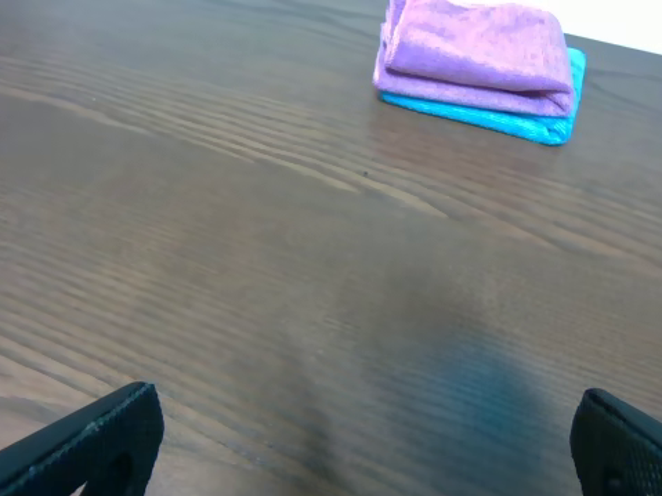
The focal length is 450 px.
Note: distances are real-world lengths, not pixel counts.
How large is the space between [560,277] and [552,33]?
8.01 inches

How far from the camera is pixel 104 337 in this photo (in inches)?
9.13

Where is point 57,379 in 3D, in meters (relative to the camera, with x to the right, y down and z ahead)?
(-0.127, 0.061, 0.218)

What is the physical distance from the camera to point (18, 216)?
0.926 ft

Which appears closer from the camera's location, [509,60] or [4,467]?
[4,467]

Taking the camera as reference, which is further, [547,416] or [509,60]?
[509,60]

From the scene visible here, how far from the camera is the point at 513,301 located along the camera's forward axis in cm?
25.1

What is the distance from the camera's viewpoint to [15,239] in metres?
0.271

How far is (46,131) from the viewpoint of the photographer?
336 millimetres

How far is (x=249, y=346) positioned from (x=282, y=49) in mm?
310

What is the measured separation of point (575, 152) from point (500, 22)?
12.2 centimetres

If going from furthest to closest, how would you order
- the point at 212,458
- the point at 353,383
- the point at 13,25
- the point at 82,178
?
the point at 13,25 > the point at 82,178 > the point at 353,383 > the point at 212,458

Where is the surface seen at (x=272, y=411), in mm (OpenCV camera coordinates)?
(-26, 75, 209)

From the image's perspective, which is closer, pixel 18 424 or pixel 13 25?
pixel 18 424

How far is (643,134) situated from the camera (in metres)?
0.367

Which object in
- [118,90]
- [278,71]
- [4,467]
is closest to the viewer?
[4,467]

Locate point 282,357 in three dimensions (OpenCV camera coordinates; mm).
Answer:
(-24, 55, 227)

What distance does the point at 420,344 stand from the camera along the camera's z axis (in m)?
0.233

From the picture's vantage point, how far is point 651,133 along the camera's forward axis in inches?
14.55

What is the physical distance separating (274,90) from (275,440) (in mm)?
285

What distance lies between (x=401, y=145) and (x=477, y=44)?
0.099 m

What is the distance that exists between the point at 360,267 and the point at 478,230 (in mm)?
86

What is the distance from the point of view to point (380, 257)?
0.269 meters
